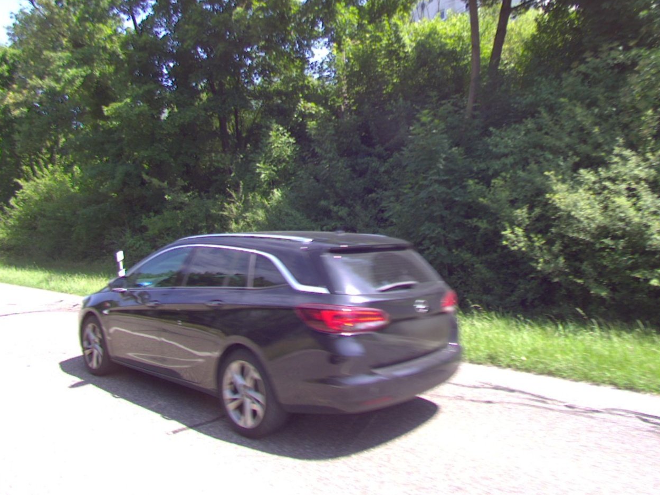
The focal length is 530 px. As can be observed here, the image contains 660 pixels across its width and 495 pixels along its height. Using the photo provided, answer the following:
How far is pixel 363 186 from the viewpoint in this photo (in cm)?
1411

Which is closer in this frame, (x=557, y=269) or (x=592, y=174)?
(x=592, y=174)

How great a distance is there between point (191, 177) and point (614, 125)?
18.4 metres

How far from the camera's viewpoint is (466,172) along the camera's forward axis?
9.85 m

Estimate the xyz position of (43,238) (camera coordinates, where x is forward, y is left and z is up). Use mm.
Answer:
(30304, 15972, 545)

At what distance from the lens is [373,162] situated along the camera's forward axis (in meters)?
14.9

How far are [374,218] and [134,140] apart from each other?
40.2ft

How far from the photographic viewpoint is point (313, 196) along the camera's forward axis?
16.0 metres

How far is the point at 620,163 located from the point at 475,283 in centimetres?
633

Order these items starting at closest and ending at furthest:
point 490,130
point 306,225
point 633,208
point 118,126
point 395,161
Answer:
point 633,208, point 490,130, point 306,225, point 395,161, point 118,126

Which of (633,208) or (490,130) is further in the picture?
(490,130)

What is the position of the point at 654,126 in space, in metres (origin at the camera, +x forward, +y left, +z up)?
(8.00, -5.12, 1.86)

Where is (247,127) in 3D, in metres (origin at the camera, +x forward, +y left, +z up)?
(27.34, 4.24, 6.03)

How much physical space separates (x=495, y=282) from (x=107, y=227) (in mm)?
21904

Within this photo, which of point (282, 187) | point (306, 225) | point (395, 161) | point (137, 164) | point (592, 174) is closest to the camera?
point (592, 174)

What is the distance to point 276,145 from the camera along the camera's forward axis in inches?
788

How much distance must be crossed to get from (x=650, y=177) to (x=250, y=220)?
1137cm

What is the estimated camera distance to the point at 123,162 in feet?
69.0

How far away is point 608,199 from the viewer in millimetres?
7465

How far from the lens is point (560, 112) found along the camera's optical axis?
9771mm

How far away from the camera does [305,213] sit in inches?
577

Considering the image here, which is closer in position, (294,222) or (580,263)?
(580,263)

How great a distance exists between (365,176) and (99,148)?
12429 mm
